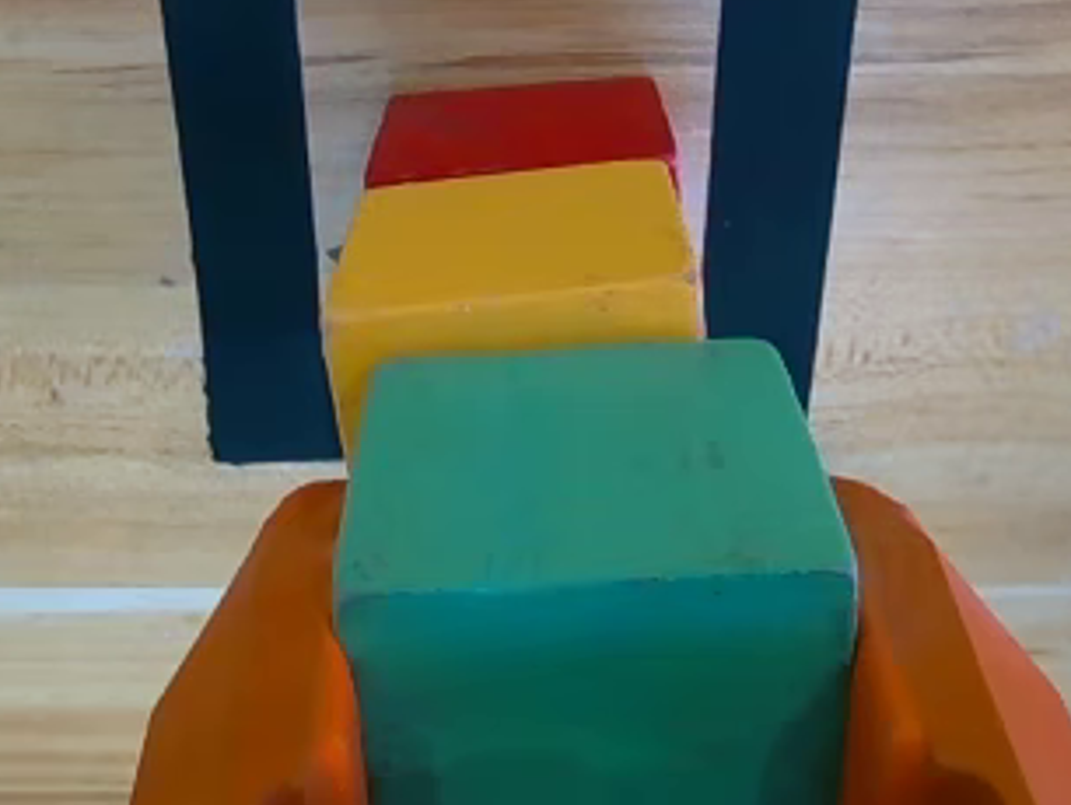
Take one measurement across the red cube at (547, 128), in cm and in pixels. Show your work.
Real span ≈ 4.0 cm
Opposite edges: (376, 139), (666, 122)
Apparent span = √((666 - 376)² + (139 - 122)²) = 290 px
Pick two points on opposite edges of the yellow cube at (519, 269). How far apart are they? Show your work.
Real span ≈ 4.1 cm
Opposite edges: (328, 331), (682, 218)
Apparent span = √((682 - 328)² + (331 - 218)²) = 372 px
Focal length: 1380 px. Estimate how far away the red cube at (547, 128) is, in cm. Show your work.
Distance = focal length × real span / apparent span = 1380 × 4.0 / 290 = 19.0 cm
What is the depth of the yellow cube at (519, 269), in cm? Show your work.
Distance = focal length × real span / apparent span = 1380 × 4.1 / 372 = 15.2 cm
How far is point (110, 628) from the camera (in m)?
0.259
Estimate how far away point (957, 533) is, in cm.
24.7
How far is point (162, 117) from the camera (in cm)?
21.1
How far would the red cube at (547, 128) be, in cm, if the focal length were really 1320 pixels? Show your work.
Distance = focal length × real span / apparent span = 1320 × 4.0 / 290 = 18.2 cm
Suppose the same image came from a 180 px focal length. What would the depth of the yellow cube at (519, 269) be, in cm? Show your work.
Distance = focal length × real span / apparent span = 180 × 4.1 / 372 = 2.0 cm
